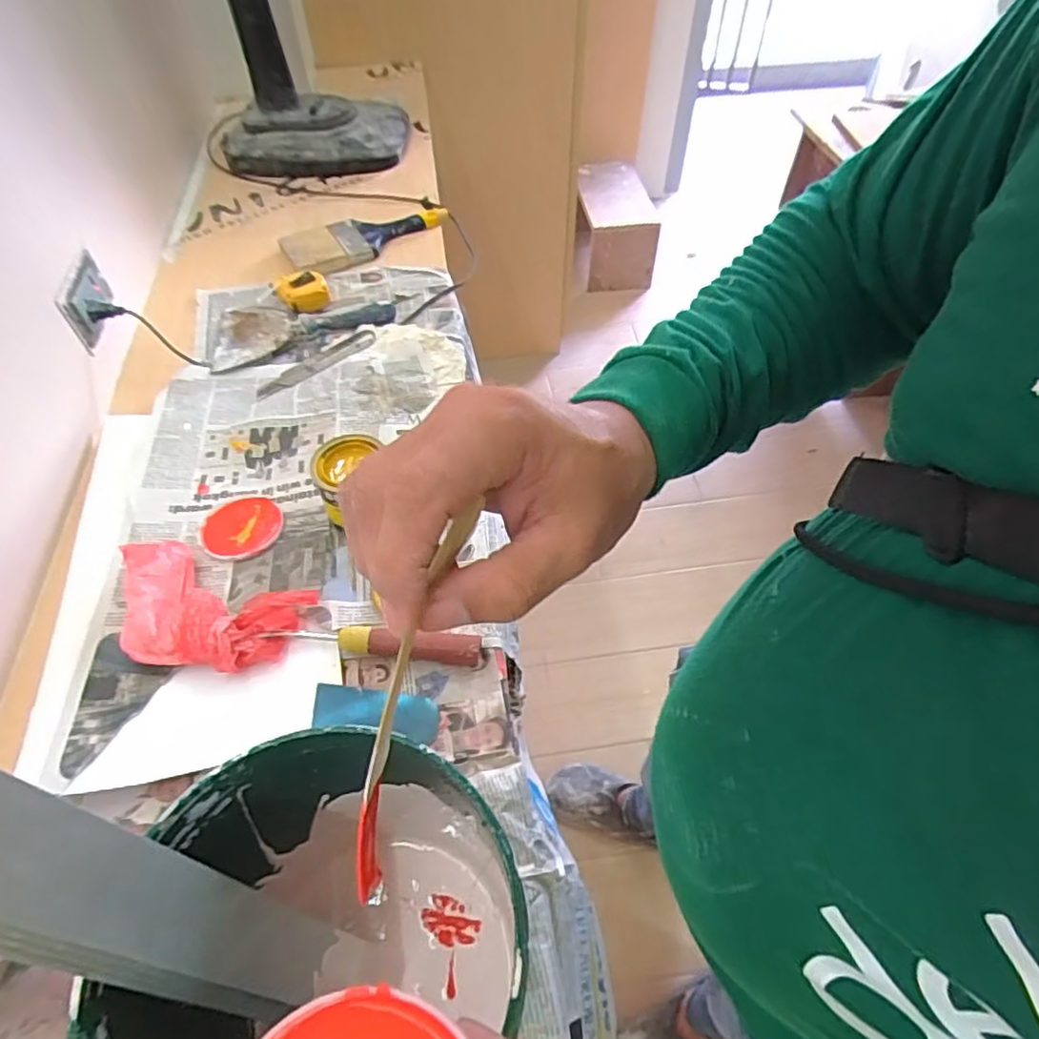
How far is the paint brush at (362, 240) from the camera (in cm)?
93.8
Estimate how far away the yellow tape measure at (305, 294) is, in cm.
84.4
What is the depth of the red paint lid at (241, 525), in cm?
62.6
